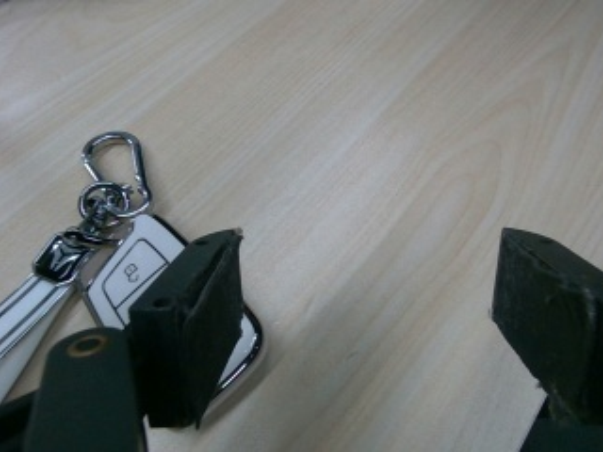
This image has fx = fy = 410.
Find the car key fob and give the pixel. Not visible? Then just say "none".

(140, 274)

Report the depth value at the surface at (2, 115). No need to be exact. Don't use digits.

Eighteen centimetres

